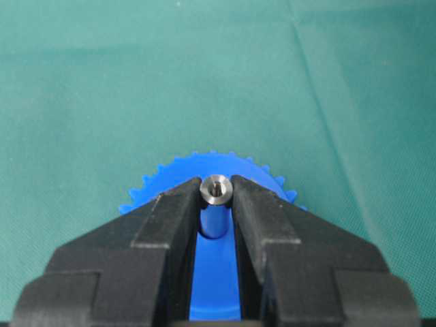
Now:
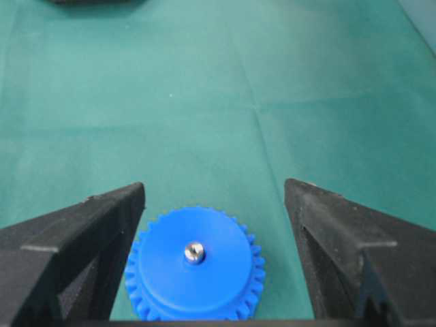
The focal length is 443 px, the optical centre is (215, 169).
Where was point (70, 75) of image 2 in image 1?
out of view
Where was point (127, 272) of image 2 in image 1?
hidden
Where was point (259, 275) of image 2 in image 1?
hidden
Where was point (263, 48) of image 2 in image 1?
out of view
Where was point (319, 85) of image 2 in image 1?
out of view
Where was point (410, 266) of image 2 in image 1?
on the gripper
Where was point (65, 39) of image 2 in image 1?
out of view
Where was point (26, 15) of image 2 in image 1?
out of view
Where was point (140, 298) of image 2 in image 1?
hidden
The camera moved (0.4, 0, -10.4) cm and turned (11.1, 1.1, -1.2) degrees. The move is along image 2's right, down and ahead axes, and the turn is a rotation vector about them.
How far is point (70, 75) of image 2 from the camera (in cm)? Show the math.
In image 1: out of view, so can't triangulate
Depth ≈ 42.9 cm
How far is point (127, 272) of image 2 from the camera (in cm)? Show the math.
In image 1: hidden, so can't triangulate
Depth ≈ 28.5 cm
